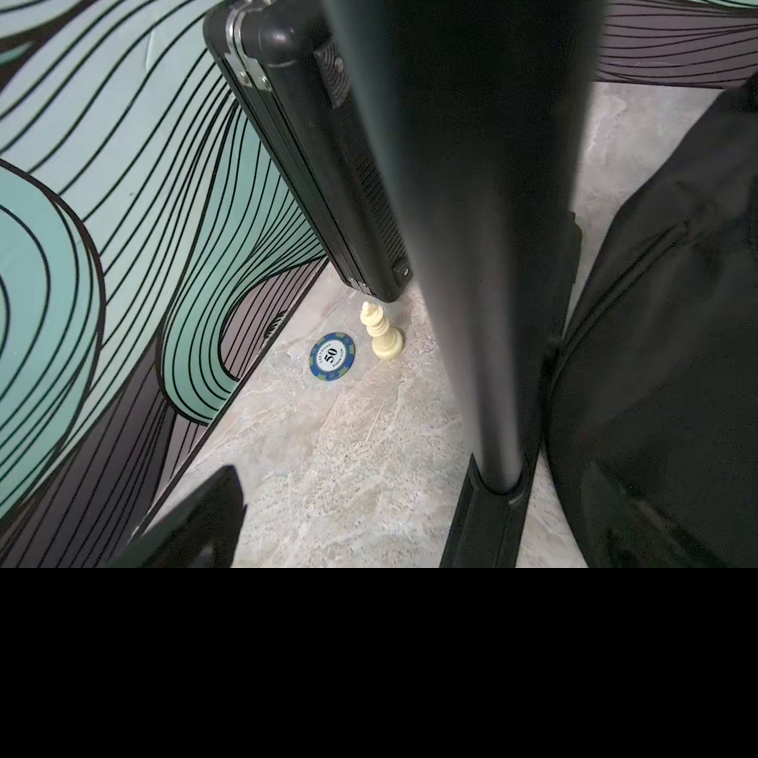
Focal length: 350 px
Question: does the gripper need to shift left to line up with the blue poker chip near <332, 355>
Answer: yep

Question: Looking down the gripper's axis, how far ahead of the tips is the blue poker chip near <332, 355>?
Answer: 179 millimeters

